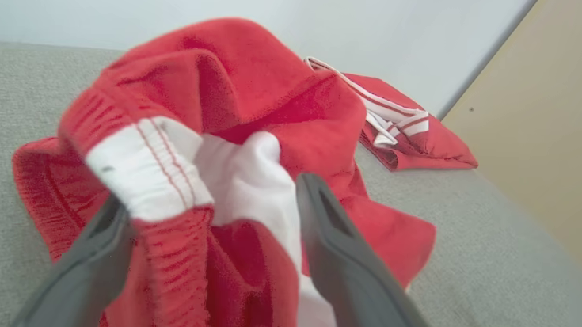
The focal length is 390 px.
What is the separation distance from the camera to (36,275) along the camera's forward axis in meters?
0.149

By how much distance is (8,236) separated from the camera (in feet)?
0.504

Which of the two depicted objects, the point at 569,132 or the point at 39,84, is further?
the point at 569,132

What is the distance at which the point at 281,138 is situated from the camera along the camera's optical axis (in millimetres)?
145

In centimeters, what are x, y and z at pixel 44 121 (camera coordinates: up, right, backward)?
(2.8, -15.6, -22.0)

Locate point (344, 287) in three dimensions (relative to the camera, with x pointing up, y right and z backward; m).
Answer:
(-0.024, 0.010, -0.077)

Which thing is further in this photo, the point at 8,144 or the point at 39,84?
the point at 39,84

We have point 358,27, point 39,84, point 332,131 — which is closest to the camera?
point 332,131

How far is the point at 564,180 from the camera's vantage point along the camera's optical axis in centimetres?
93.2

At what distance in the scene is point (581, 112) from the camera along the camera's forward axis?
36.16 inches

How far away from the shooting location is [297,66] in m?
0.156

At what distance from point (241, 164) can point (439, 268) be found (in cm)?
25.7

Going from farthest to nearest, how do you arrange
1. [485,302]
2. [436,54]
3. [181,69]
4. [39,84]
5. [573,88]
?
[436,54] > [573,88] > [485,302] > [39,84] > [181,69]

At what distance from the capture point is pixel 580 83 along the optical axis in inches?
36.40

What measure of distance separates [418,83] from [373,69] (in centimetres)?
22.7

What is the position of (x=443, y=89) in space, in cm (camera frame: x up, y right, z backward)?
(21.7, 43.9, -123.1)

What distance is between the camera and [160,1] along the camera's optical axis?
1.705 feet

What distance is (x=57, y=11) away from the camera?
43.3 cm

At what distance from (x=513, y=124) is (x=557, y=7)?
0.877 feet

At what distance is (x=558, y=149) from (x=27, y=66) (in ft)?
3.388

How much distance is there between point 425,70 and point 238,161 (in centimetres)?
106.8

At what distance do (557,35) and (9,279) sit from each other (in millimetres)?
1122

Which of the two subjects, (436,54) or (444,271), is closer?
(444,271)
